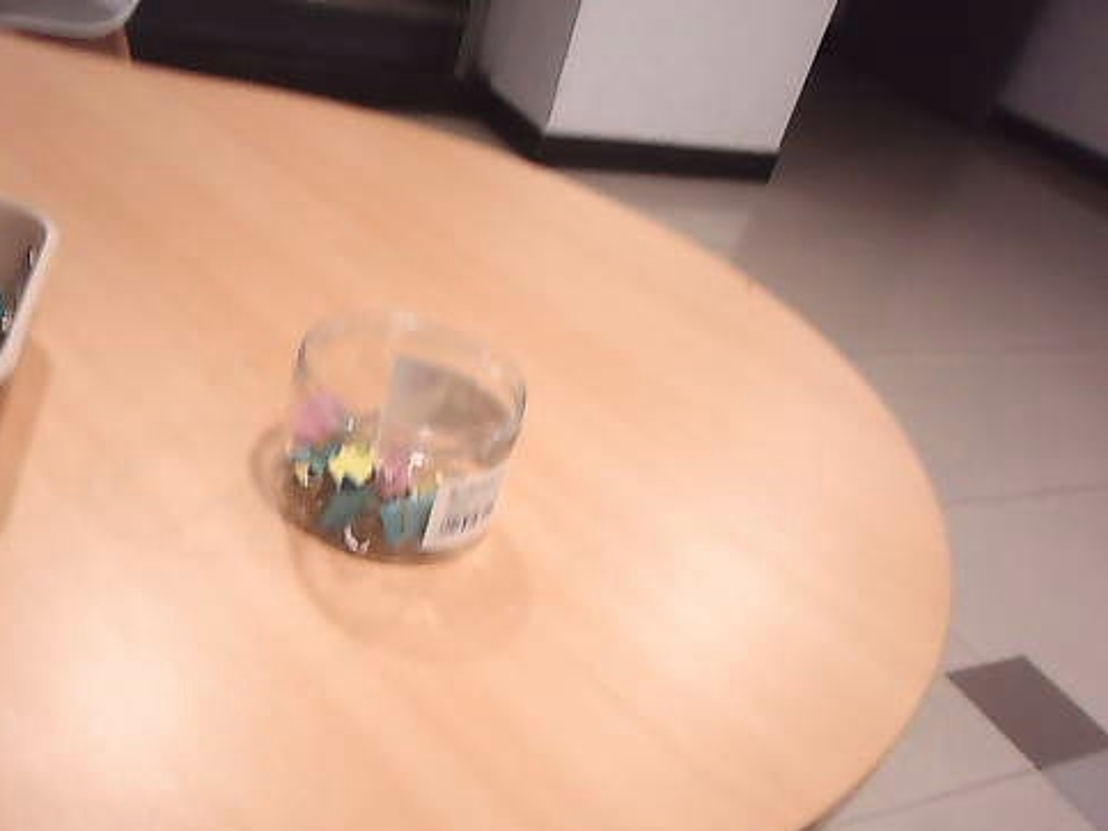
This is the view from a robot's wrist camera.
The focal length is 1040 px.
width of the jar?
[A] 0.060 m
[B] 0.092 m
[B]

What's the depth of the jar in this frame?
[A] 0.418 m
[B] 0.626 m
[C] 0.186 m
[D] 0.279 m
[A]

